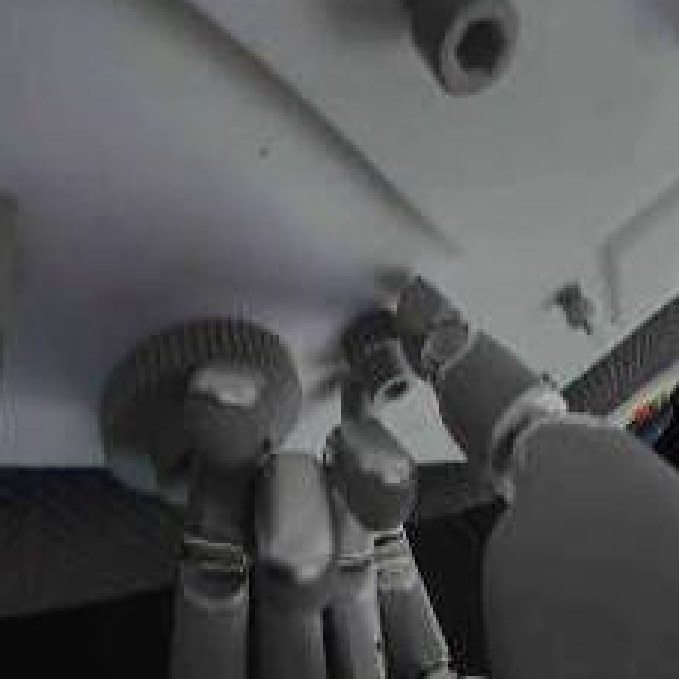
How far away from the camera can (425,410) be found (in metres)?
0.20

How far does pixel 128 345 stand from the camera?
97 millimetres

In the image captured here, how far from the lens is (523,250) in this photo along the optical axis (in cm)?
13.0

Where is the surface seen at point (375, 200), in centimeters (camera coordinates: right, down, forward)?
(0.8, -2.7, 9.6)

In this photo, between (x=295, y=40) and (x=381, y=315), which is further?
(x=381, y=315)

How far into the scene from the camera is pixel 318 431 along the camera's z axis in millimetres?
170

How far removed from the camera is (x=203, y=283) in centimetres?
9.4

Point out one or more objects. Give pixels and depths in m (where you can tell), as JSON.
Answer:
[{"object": "round toothed gear", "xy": [197, 392]}, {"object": "short cylinder", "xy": [464, 25], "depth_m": 0.044}]

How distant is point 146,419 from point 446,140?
0.09 meters

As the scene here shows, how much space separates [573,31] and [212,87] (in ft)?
0.22

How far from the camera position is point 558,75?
0.07 metres

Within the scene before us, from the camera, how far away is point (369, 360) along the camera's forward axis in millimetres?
123

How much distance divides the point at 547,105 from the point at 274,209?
6.4 cm

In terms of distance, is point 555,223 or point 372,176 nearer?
point 372,176

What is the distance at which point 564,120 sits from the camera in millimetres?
85

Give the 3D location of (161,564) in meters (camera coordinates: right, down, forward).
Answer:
(-0.106, 0.094, 0.205)

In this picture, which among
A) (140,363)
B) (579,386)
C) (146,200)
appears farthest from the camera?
(579,386)
